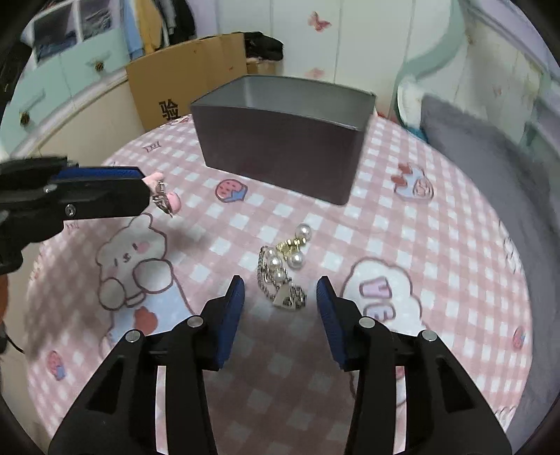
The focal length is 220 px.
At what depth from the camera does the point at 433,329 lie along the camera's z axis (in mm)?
101

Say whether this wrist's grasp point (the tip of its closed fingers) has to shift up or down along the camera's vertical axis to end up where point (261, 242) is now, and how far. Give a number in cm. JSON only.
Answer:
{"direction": "up", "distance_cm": 2.7}

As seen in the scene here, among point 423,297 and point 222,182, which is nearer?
point 423,297

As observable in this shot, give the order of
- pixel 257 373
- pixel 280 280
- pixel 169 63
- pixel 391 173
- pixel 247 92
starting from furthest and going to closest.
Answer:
pixel 169 63 → pixel 391 173 → pixel 247 92 → pixel 280 280 → pixel 257 373

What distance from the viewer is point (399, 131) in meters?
0.242

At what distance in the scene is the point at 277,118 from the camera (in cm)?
12.8

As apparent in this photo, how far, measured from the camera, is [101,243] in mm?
146

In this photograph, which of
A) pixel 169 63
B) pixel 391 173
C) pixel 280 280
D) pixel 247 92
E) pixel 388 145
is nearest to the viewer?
pixel 280 280

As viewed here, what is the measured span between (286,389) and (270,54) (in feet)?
4.078

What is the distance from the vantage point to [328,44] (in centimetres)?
87.7

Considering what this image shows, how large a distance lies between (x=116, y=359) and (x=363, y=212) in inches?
6.84

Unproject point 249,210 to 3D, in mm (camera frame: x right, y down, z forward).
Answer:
(-22, -13, 162)

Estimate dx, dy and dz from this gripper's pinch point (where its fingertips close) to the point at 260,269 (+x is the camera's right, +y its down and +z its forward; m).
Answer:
(-0.013, -0.011, 0.003)

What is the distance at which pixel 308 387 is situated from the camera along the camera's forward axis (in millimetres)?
90

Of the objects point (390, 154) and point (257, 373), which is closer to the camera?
point (257, 373)

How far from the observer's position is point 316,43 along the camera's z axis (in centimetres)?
88.9

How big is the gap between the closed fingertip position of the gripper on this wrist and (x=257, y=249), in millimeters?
30

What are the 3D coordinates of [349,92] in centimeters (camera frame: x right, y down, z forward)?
(6.4, -12.3, 16.1)

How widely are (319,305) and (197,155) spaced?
191 millimetres

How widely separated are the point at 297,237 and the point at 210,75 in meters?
0.735

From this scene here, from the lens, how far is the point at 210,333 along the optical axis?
71 mm

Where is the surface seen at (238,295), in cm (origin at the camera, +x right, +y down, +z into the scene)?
(-2.0, 3.4, 10.4)

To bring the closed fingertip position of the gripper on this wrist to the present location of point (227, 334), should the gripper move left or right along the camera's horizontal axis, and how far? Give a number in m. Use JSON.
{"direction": "left", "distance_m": 0.021}

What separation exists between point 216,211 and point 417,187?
0.185m

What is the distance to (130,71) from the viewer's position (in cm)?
55.7

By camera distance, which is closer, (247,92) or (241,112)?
(241,112)

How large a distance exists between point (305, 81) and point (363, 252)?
0.168 metres
